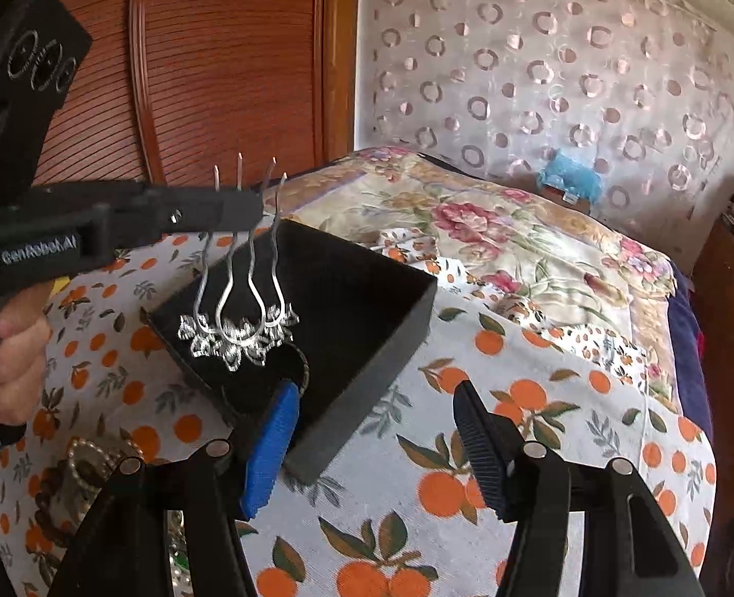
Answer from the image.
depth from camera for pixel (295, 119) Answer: approximately 41.4 in
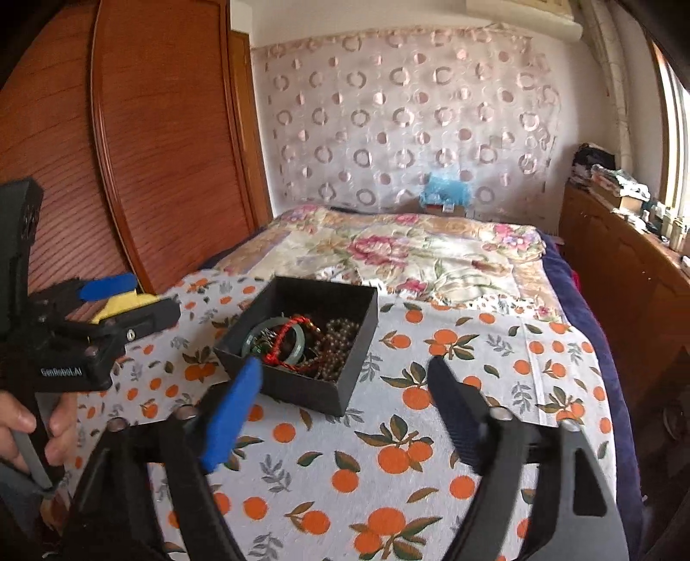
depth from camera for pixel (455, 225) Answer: approximately 47.3 in
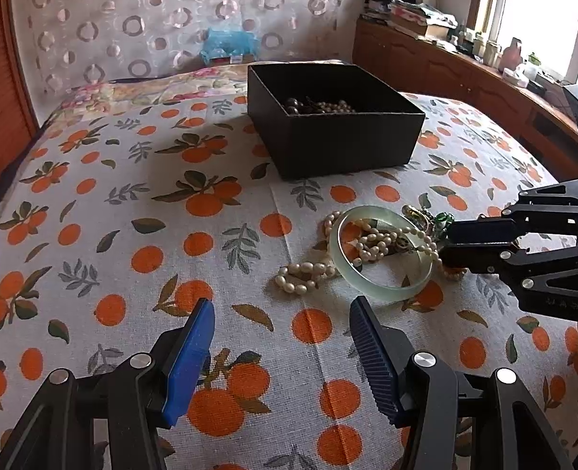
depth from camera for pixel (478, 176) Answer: approximately 10.5 in
